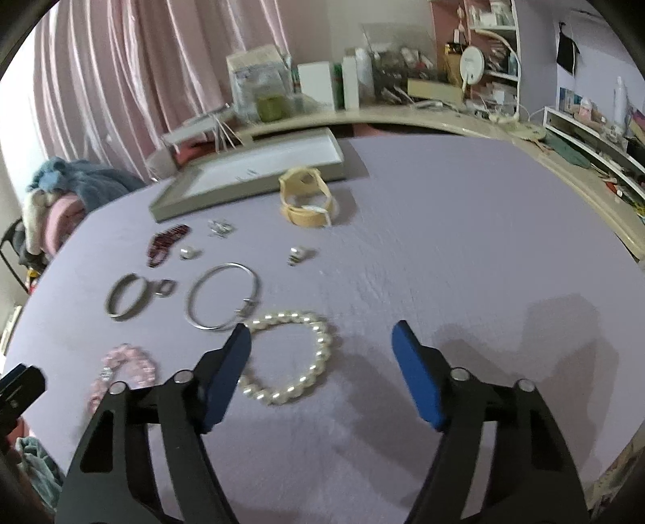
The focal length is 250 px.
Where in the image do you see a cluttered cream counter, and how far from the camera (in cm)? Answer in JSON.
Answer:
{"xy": [403, 117], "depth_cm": 61.6}

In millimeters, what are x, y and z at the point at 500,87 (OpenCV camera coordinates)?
(684, -671, 585)

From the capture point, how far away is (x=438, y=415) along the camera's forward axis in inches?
2.34

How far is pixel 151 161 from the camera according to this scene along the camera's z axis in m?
0.60

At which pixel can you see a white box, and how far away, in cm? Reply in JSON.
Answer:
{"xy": [319, 87], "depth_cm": 67.8}

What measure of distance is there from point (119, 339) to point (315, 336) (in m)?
0.19

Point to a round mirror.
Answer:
[473,65]

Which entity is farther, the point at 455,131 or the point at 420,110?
the point at 420,110

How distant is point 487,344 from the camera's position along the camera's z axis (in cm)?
13.2

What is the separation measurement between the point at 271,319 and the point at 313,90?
0.81 meters

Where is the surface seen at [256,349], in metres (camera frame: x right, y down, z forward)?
(-0.044, 0.059, 0.156)

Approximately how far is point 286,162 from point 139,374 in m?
0.36

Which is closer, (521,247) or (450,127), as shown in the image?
(521,247)

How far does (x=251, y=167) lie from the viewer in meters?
0.40

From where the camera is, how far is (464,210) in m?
0.23

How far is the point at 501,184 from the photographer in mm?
270

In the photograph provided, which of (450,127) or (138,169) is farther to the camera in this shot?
(138,169)

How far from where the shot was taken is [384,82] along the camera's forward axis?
795 millimetres

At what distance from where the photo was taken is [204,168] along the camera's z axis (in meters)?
0.44

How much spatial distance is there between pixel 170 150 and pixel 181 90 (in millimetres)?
474
